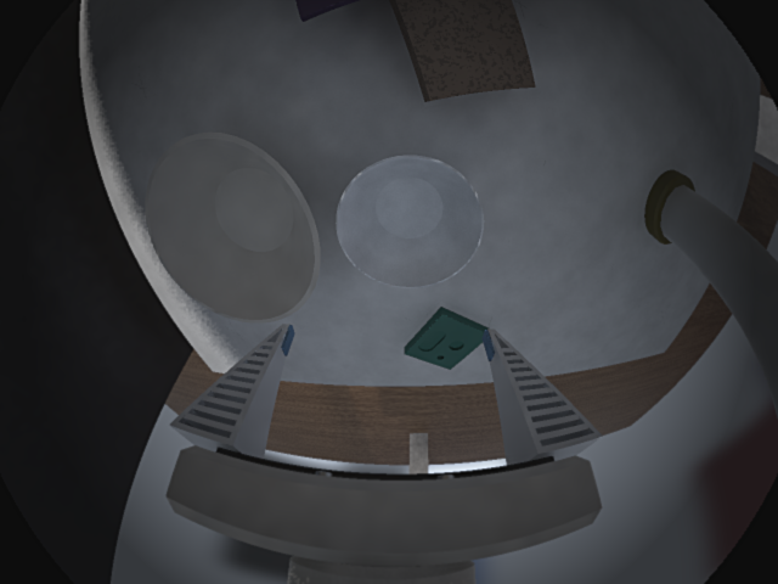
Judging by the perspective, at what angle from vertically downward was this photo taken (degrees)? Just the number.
40
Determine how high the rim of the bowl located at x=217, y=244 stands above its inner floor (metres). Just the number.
0.060
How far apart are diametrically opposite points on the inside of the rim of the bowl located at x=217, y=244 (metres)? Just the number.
0.165
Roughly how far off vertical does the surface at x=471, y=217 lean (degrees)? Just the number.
27
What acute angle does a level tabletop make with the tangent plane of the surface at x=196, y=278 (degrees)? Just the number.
58
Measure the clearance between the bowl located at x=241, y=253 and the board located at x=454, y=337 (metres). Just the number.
0.146
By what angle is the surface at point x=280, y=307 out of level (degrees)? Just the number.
57
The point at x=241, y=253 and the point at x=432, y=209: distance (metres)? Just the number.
0.194
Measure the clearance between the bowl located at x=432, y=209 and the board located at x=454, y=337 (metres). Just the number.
0.076
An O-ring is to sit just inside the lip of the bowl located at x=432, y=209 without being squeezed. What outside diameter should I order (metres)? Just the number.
0.104
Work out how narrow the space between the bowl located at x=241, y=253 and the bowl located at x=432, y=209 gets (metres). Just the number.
0.017
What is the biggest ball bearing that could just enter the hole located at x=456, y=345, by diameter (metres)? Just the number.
0.019
